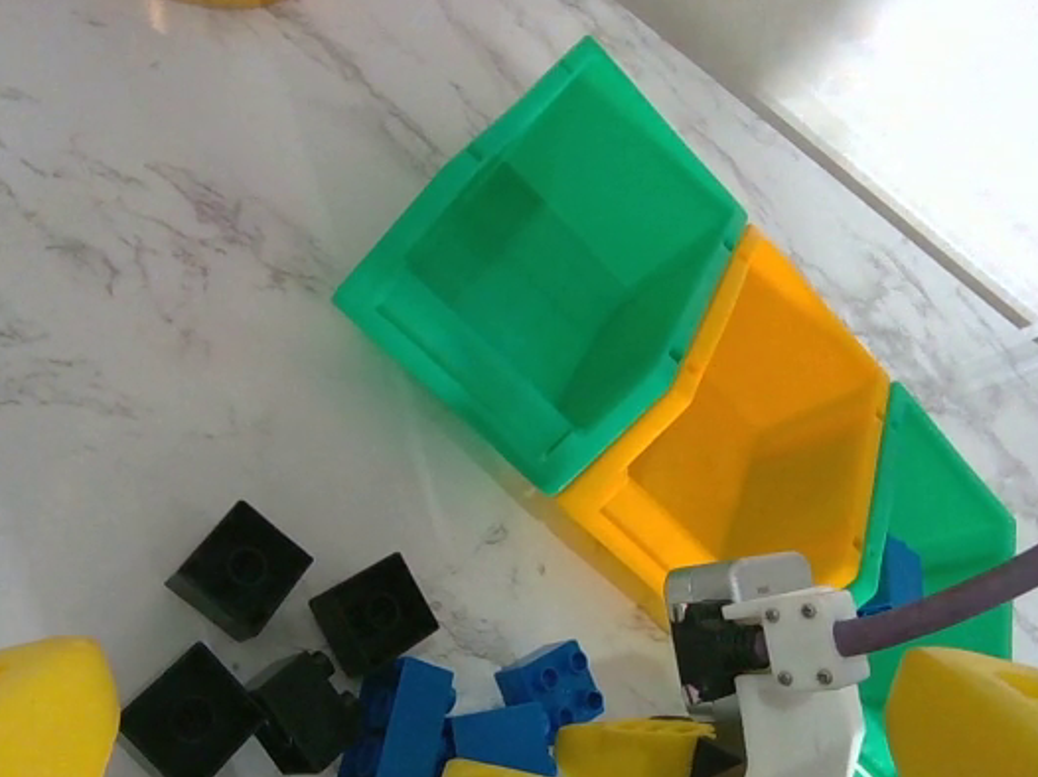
the orange bin at (752, 460)–the green bin at (541, 286) distance	16.2 centimetres
object width the green bin at (541, 286)	11.9 centimetres
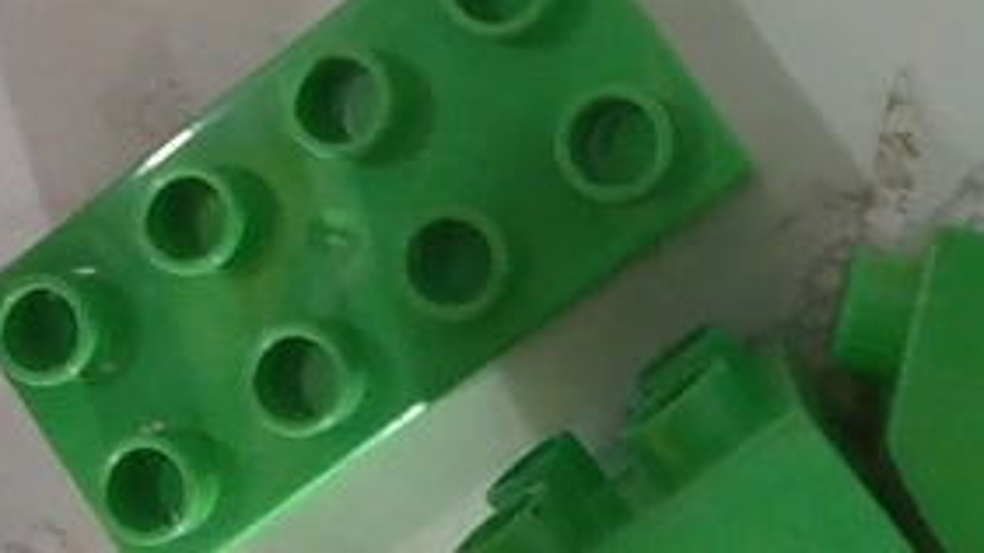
object width the green lego at (484, 131)	3.1 centimetres
